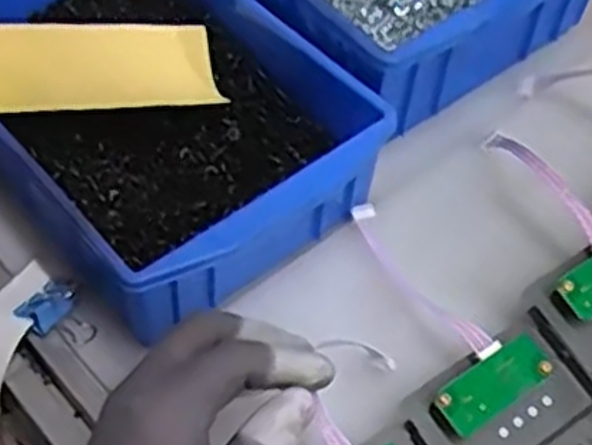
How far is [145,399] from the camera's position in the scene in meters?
0.377

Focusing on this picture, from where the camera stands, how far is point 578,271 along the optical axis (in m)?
0.474

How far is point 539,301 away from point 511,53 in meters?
0.196

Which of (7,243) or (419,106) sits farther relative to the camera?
(419,106)

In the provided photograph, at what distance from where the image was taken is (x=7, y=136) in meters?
0.468

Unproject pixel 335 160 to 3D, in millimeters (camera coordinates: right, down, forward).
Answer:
(20, -31, 467)

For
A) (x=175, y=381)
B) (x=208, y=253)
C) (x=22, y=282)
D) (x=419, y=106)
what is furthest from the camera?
(x=419, y=106)

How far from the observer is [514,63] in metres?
0.614

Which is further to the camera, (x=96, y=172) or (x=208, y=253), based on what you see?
(x=96, y=172)

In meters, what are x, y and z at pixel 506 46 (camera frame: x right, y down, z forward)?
(0.131, -0.109, 0.589)

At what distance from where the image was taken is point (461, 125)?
57.8cm

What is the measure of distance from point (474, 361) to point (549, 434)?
0.052 metres

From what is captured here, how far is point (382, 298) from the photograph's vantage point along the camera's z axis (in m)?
0.490

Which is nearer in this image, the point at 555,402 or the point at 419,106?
the point at 555,402

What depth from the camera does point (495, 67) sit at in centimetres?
60.4

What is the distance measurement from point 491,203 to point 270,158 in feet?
0.445

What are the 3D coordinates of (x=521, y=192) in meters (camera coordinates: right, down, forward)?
(0.134, -0.017, 0.556)

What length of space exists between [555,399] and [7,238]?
12.22 inches

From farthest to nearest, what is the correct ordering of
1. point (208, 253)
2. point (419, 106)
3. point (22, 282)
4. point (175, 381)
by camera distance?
point (419, 106)
point (22, 282)
point (208, 253)
point (175, 381)

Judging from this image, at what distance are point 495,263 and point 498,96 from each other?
0.124m

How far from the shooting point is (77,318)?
48.5 centimetres

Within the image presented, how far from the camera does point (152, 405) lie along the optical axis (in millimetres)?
373

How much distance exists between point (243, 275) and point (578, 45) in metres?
0.290
